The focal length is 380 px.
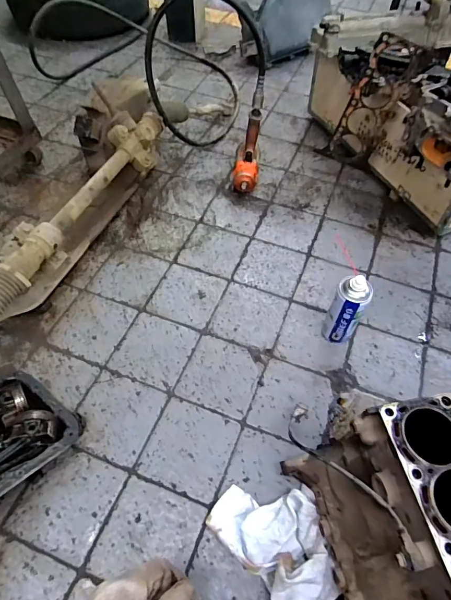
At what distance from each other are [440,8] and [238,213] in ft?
2.566

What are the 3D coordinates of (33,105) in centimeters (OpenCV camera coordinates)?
(-66.5, -67.6, 136.8)

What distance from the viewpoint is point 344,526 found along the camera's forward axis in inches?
21.69

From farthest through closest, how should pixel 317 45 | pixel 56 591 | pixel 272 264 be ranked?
1. pixel 317 45
2. pixel 272 264
3. pixel 56 591

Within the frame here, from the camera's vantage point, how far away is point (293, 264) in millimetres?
955

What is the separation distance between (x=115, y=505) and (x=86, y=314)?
41.0 centimetres

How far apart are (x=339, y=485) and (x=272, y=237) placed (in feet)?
2.049

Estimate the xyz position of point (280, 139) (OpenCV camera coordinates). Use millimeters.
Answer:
(188, -541, 1290)

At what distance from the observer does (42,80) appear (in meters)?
1.461

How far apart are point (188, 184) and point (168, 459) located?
770 millimetres

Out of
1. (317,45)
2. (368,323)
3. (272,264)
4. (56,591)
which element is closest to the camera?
(56,591)

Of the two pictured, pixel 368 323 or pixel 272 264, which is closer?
pixel 368 323

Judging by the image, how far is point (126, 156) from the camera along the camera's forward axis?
3.223 ft

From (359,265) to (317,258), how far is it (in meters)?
0.106

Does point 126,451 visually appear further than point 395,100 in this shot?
No

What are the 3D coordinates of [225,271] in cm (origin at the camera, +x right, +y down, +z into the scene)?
(0.2, -6.8, 93.9)

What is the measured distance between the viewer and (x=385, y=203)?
1.101 metres

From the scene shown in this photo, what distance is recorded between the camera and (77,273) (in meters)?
0.942

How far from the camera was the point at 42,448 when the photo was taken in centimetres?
67.0

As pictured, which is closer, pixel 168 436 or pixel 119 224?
pixel 168 436

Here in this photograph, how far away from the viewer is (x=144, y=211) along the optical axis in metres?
1.066

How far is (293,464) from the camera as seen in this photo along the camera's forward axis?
0.628 m

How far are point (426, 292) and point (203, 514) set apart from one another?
0.703m
